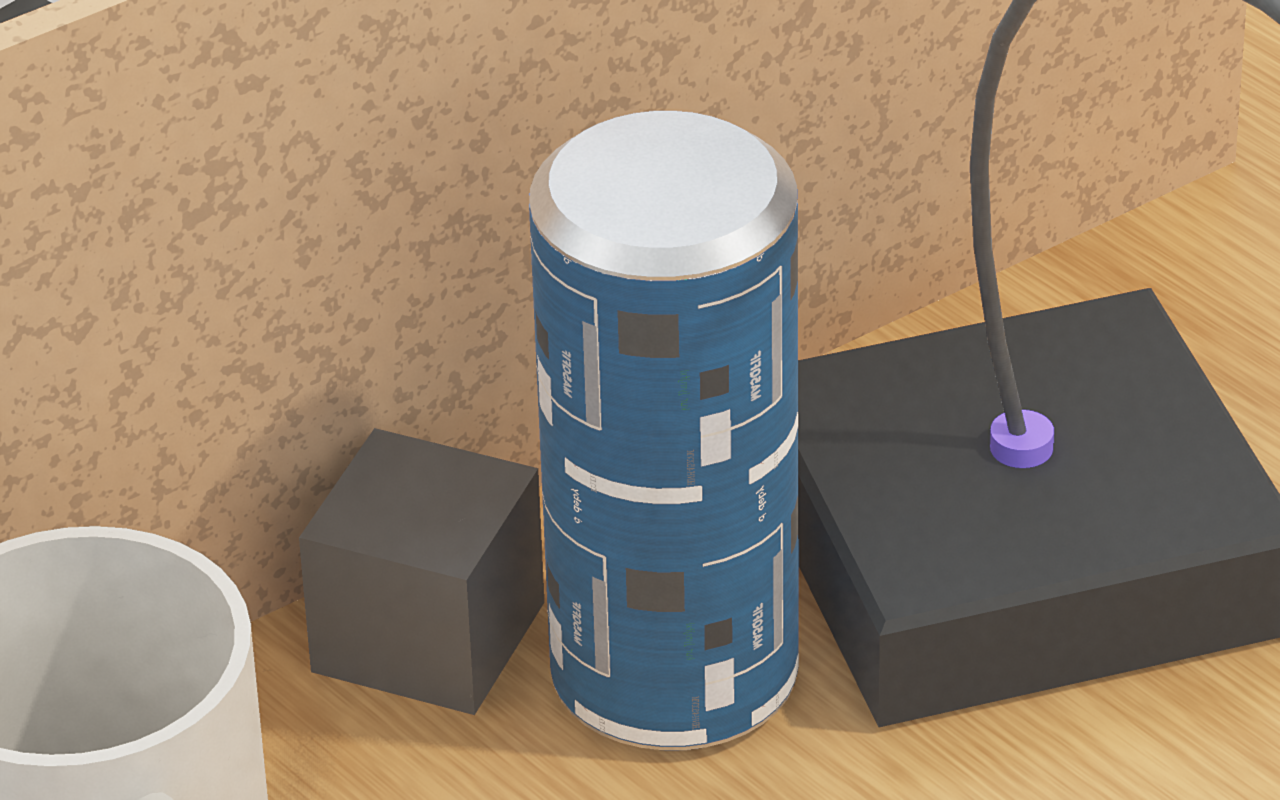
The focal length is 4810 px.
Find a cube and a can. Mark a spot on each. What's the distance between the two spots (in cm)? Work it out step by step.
Cube: at (423, 570), depth ≈ 100.3 cm
Can: at (668, 426), depth ≈ 95.3 cm
Difference across the image ≈ 5.9 cm
Depth difference = 100.3 - 95.3 = 5.0 cm
Distance = √(difference across the image² + depth difference²) = √(5.9² + 5.0²) = 7.7 cm
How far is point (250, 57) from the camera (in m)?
0.96
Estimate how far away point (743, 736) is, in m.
1.02
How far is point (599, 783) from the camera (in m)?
1.01
